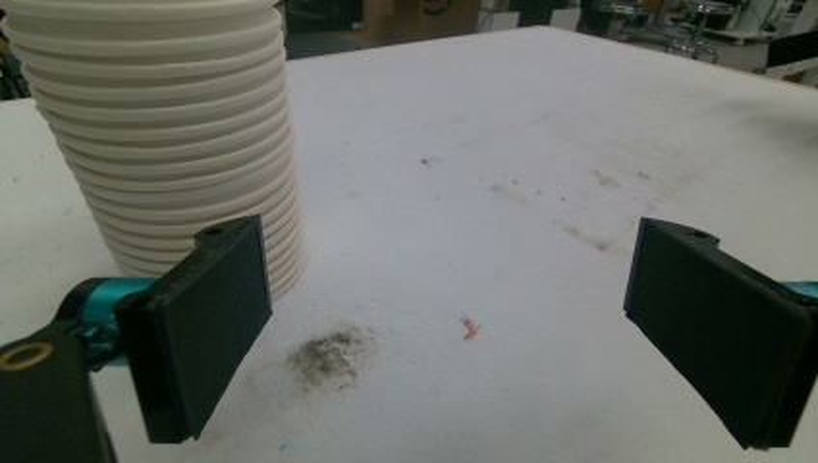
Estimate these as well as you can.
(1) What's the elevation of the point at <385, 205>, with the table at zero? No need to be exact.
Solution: 0 centimeters
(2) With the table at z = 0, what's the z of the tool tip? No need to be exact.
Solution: 5 centimeters
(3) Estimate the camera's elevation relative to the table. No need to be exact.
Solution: 13 centimeters
